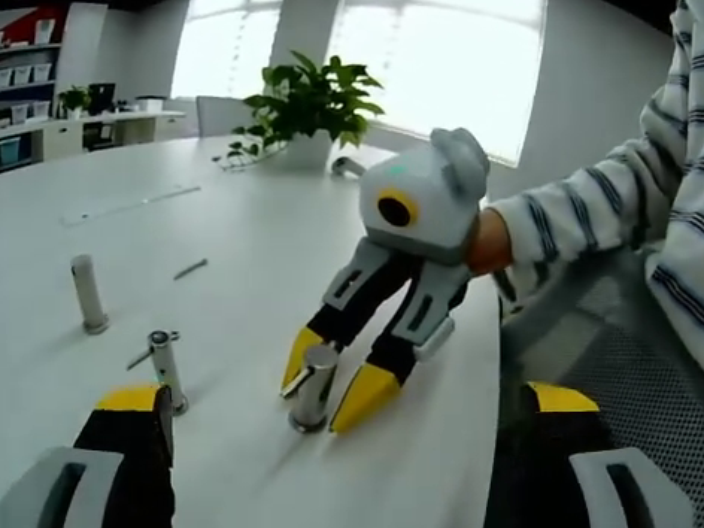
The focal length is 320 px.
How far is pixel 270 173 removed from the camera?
0.792m

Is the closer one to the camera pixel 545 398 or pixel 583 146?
pixel 545 398

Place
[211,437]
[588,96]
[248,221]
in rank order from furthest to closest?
[588,96]
[248,221]
[211,437]

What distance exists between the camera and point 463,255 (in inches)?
8.14

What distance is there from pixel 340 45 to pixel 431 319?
2938 mm

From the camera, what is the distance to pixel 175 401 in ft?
0.539

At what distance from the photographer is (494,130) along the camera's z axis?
84.58 inches

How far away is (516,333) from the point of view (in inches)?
13.05

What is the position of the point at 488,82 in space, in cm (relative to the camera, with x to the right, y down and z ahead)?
(109.3, -141.2, 202.7)

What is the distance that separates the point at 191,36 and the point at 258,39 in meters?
1.292

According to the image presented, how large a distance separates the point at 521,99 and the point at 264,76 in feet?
6.843

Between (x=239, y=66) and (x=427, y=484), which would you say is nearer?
(x=427, y=484)

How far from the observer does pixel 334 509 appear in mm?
140

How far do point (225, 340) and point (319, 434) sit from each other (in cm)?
11.2

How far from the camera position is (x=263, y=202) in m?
0.568

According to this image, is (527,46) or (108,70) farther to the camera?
(108,70)

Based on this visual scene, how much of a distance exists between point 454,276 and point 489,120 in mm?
2461

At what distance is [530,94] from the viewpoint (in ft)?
6.270

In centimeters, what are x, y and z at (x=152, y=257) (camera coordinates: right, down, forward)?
(-23.6, -0.6, 32.1)

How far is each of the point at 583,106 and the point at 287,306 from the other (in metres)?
2.659

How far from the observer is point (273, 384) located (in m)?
0.217

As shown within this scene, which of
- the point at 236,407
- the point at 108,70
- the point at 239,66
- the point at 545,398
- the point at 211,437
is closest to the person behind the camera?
the point at 545,398

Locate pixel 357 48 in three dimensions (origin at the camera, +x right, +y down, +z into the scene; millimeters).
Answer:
(63, -1887, 2310)
